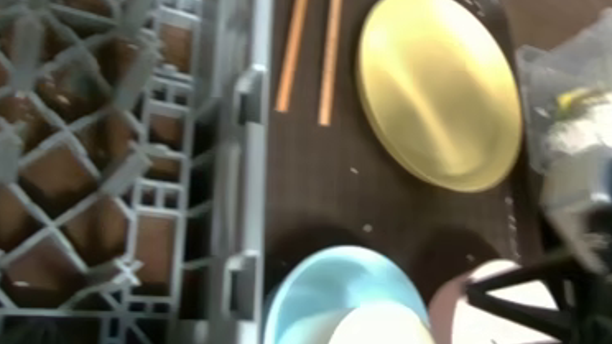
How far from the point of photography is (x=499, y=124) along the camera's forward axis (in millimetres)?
495

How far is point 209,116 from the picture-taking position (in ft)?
1.058

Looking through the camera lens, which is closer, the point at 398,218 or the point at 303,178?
the point at 303,178

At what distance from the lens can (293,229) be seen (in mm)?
372

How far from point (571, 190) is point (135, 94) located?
9.03 inches

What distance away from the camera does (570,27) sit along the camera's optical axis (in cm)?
62.7

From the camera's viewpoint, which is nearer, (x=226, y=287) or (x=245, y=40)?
(x=226, y=287)

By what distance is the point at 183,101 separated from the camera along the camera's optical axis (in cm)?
34.6

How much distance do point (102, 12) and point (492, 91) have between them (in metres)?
0.349

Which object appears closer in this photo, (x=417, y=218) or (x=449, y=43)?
(x=417, y=218)

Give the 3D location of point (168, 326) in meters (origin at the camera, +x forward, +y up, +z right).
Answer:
(0.303, -0.087, -0.077)

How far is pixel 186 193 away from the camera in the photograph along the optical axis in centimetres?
32.7

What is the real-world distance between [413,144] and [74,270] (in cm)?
27.4

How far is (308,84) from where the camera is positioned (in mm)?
408

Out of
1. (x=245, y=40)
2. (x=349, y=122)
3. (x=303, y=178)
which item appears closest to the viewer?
(x=245, y=40)

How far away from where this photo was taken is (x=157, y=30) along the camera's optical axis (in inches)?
13.43

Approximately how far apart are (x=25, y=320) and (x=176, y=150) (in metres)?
0.125

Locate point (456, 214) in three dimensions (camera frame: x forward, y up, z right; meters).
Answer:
(0.454, -0.036, 0.128)

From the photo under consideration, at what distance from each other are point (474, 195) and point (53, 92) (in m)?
0.344

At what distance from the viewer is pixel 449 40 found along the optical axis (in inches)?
19.69

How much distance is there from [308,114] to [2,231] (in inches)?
8.44

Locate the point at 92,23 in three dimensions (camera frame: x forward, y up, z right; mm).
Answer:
(324, 91, -130)

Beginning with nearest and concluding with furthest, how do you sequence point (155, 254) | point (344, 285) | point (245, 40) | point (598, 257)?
point (598, 257) < point (245, 40) < point (155, 254) < point (344, 285)
